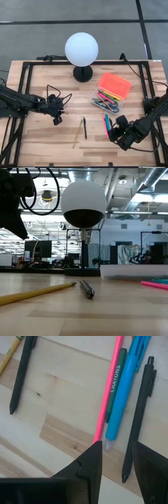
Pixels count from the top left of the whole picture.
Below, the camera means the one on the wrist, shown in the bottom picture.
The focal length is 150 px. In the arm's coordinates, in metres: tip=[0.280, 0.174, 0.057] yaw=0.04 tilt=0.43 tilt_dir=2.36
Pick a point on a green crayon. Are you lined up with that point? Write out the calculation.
Green crayon: at (115, 382)
Where the gripper would land: (130, 434)
Gap right in the picture ≈ -0.017 m
Gap up in the picture ≈ 0.059 m
Picture right, in the arm's axes = (cos(yaw), sin(yaw)) = (cos(0.04), sin(0.04)) = (0.999, 0.040)
Picture up, in the arm's axes = (-sin(yaw), cos(yaw)) = (-0.040, 0.999)
Move = gap right × picture right + gap up × picture up = -0.017 × (0.999, 0.040) + 0.059 × (-0.040, 0.999) = (-0.019, 0.058) m
Goal = tip + move = (0.280, 0.174) + (-0.019, 0.058) = (0.261, 0.232) m
Length of the move = √((-0.019)² + 0.058²) = 0.061 m
Lined up (within 0.02 m)? 0.061 ≥ 0.02, so no
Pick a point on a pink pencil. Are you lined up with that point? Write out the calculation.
Pink pencil: at (107, 391)
Where the gripper would land: (130, 434)
Gap right in the picture ≈ -0.027 m
Gap up in the picture ≈ 0.050 m
Picture right, in the arm's axes = (cos(yaw), sin(yaw)) = (cos(0.04), sin(0.04)) = (0.999, 0.040)
Picture up, in the arm's axes = (-sin(yaw), cos(yaw)) = (-0.040, 0.999)
Move = gap right × picture right + gap up × picture up = -0.027 × (0.999, 0.040) + 0.050 × (-0.040, 0.999) = (-0.029, 0.049) m
Goal = tip + move = (0.280, 0.174) + (-0.029, 0.049) = (0.251, 0.223) m
Length of the move = √((-0.029)² + 0.049²) = 0.057 m
Lined up (within 0.02 m)? 0.057 ≥ 0.02, so no
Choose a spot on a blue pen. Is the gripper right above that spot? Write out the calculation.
Blue pen: at (123, 391)
Where the gripper would land: (130, 434)
Gap right in the picture ≈ -0.007 m
Gap up in the picture ≈ 0.048 m
Picture right, in the arm's axes = (cos(yaw), sin(yaw)) = (cos(0.04), sin(0.04)) = (0.999, 0.040)
Picture up, in the arm's axes = (-sin(yaw), cos(yaw)) = (-0.040, 0.999)
Move = gap right × picture right + gap up × picture up = -0.007 × (0.999, 0.040) + 0.048 × (-0.040, 0.999) = (-0.009, 0.048) m
Goal = tip + move = (0.280, 0.174) + (-0.009, 0.048) = (0.271, 0.222) m
Length of the move = √((-0.009)² + 0.048²) = 0.049 m
Lined up (within 0.02 m)? 0.049 ≥ 0.02, so no
